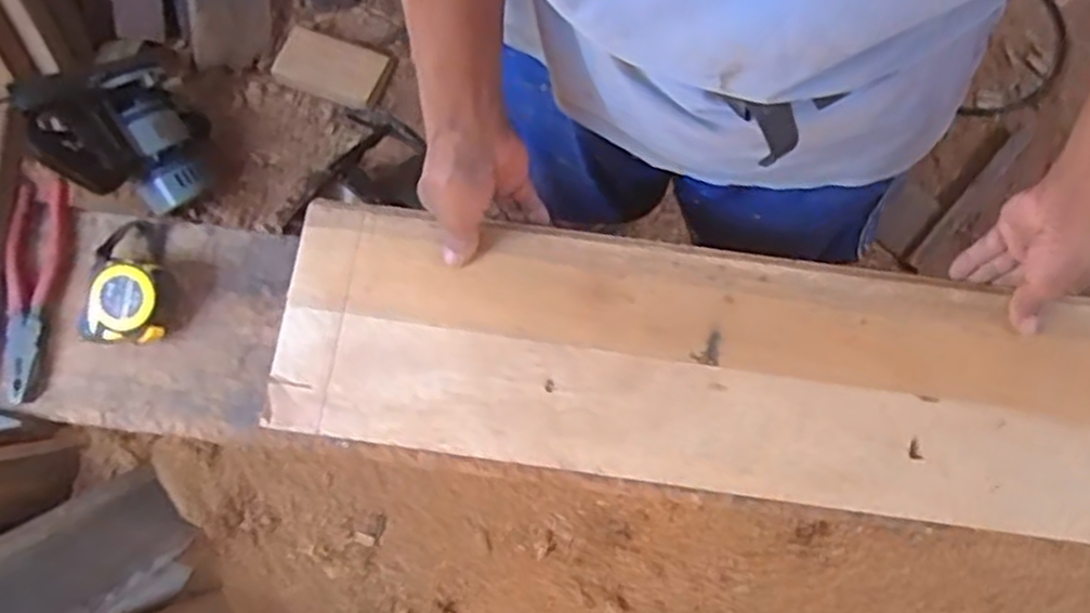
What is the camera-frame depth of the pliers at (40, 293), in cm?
71.5
